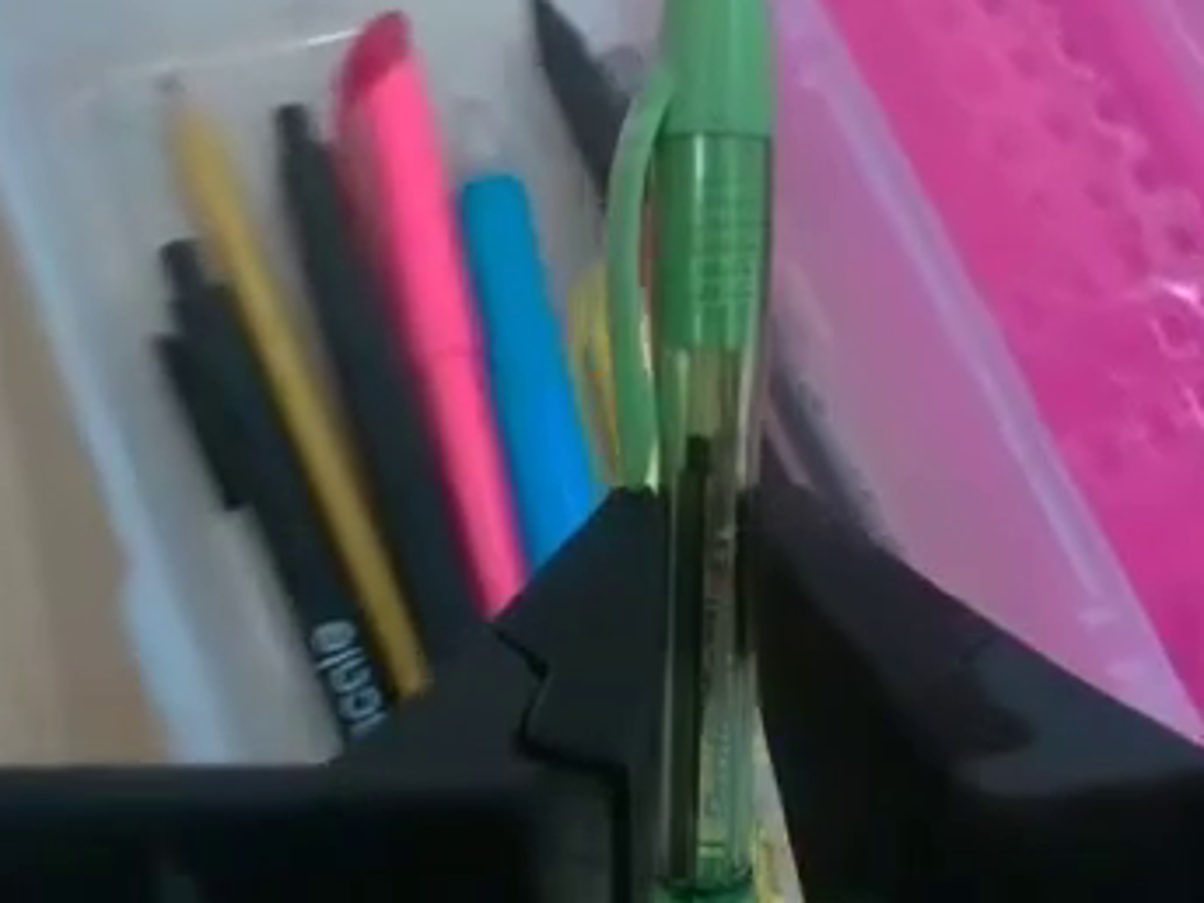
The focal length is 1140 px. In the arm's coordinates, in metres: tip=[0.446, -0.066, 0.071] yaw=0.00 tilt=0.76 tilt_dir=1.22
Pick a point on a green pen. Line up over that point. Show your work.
Green pen: pixel (701, 194)
Spot straight below the gripper: (495, 620)
Error right in the picture ≈ -0.007 m (measured in the arm's xy plane; from this camera angle, the point appears right of the landing spot)
Error up in the picture ≈ 0.026 m
Picture right, in the arm's axes = (cos(yaw), sin(yaw)) = (cos(0.00), sin(0.00)) = (1.000, 0.000)
Picture up, in the arm's axes = (-sin(yaw), cos(yaw)) = (0.000, 1.000)
Move = error right * picture right + error up * picture up = -0.007 * (1.000, 0.000) + 0.026 * (0.000, 1.000) = (-0.007, 0.026) m
New position = tip + move = (0.446, -0.066) + (-0.007, 0.026) = (0.439, -0.040) m
Length of the move = sqrt((-0.007)^2 + 0.026^2) = 0.027 m
Lined up already (within 0.02 m)? 0.027 >= 0.02, so no
